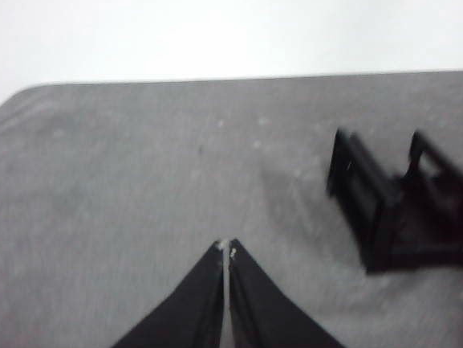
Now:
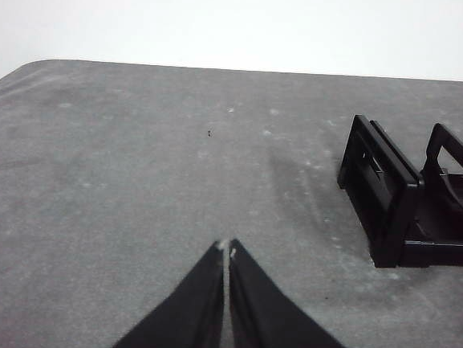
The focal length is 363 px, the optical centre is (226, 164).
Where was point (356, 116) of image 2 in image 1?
[338, 129]
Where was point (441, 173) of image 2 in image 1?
[423, 178]
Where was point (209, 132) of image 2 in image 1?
[200, 148]
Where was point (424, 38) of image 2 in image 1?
[404, 34]
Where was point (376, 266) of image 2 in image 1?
[367, 273]
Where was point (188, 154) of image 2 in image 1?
[182, 174]
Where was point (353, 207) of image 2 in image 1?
[343, 215]
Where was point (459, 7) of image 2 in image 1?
[436, 0]
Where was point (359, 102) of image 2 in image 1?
[346, 103]
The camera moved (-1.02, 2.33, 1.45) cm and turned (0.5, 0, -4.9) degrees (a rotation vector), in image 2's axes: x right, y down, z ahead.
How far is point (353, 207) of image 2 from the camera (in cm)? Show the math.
Same point in image 1: (343, 215)
Lens distortion: small
Corrected for the turn = (343, 215) rotated by (-0.5, 0, 4.9) degrees = (338, 228)
Shift in y = 228 − 207 = 21 px
Pixels from centre = 228 − 164 = 64 px
Depth = (focal length × move down − pixels from centre × move ahead) ÷ shift = (363 × 2.33 − 64 × 1.45) ÷ 21 = (845.79 − 92.8) ÷ 21 = 752.99 ÷ 21 = 35.9 cm
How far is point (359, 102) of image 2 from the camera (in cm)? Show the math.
Same point in image 1: (346, 103)
Lens distortion: small
Corrected for the turn = (346, 103) rotated by (-0.5, 0, 4.9) degrees = (350, 117)
Shift in y = 117 − 102 = 15 px
Pixels from centre = 117 − 164 = -47 px
Depth = (focal length × move down − pixels from centre × move ahead) ÷ shift = (363 × 2.33 − (-47) × 1.45) ÷ 15 = (845.79 − (-68.15)) ÷ 15 = 913.94 ÷ 15 = 60.9 cm
